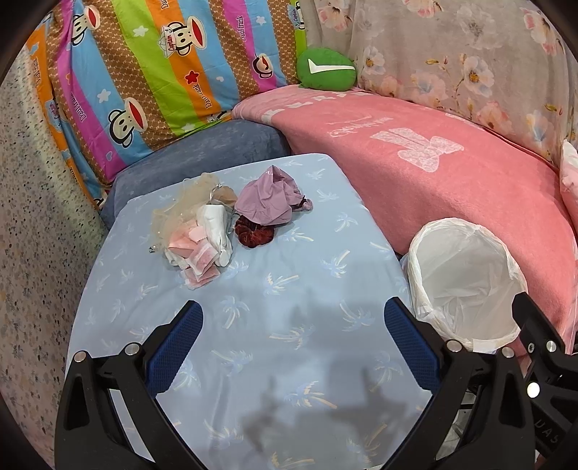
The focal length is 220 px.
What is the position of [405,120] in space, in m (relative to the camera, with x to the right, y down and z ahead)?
(0.400, -0.417, 0.647)

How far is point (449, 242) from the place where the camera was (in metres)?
0.362

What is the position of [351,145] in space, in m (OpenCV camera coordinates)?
(0.151, -0.238, 0.533)

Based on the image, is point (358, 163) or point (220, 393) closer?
point (220, 393)

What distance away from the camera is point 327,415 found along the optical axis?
0.187m

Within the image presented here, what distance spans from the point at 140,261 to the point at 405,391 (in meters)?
0.509

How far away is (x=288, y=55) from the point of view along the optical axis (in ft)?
3.154

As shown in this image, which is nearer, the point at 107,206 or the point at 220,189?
the point at 220,189

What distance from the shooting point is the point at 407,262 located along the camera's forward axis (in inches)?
12.54

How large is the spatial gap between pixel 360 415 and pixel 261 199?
33.7cm

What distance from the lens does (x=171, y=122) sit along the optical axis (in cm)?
82.3

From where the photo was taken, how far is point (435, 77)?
2.137ft

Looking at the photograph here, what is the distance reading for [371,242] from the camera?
35.4 cm

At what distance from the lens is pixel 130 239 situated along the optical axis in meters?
0.439

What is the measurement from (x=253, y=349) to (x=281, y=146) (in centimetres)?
77.9

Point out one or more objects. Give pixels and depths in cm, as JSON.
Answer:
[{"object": "blue cushion", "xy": [202, 152], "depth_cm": 76.3}, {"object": "table", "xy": [337, 277], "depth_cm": 31.7}, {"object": "dark red scrunchie", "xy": [254, 233], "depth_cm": 37.1}, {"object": "purple crumpled cloth", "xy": [268, 199], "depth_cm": 36.0}]

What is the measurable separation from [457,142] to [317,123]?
0.465m
